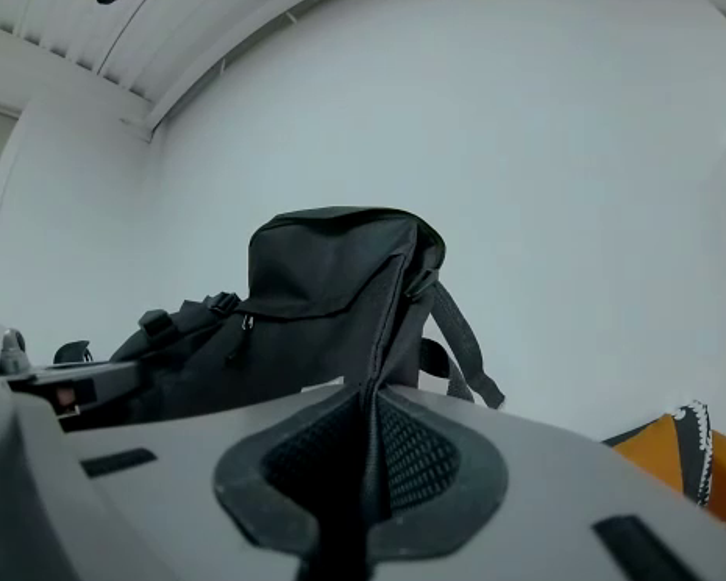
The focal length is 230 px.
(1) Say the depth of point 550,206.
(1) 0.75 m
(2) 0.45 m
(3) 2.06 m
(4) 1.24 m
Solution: 2
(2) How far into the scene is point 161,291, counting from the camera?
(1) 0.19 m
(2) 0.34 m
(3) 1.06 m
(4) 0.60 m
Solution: 3
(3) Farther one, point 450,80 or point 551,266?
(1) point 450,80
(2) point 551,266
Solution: 1
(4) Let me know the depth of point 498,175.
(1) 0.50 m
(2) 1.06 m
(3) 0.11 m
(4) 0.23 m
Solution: 1
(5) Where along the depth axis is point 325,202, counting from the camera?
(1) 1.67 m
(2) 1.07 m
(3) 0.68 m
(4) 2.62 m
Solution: 3
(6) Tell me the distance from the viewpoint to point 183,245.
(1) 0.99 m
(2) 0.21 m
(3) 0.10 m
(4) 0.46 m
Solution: 1
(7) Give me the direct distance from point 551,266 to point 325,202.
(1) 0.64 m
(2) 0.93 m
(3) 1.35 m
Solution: 1
